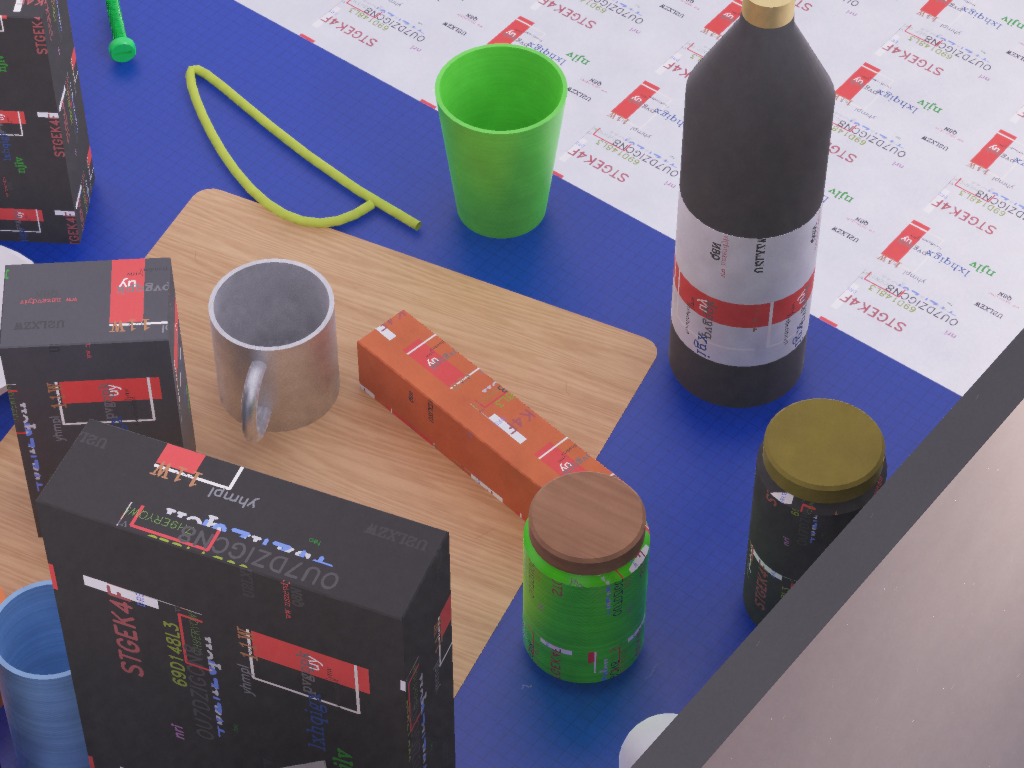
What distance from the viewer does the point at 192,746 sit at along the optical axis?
1.467 m

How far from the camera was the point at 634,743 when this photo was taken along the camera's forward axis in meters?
1.531

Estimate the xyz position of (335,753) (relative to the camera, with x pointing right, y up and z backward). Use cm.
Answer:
(-9.1, -19.0, -141.5)

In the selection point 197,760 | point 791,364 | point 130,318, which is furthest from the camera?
point 791,364

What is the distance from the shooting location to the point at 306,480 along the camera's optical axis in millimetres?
1717

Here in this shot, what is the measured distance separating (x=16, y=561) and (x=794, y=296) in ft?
1.652

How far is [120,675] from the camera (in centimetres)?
144.2

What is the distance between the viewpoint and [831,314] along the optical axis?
296.8 cm

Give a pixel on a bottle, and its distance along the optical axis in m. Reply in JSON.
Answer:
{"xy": [749, 209], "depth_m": 1.623}

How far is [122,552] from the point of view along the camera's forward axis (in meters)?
1.354

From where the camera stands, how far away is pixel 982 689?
128.4 cm

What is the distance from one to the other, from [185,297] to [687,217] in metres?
0.362

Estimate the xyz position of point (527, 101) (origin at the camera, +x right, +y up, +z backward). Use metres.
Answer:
(0.010, 0.190, -1.846)

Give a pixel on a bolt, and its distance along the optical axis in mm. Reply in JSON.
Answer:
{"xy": [120, 40], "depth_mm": 1961}

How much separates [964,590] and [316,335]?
0.624 meters

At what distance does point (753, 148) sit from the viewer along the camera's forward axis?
1586 millimetres

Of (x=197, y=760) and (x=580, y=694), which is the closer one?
(x=197, y=760)

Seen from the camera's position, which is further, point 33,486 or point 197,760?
point 33,486

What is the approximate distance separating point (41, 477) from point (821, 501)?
0.468 m
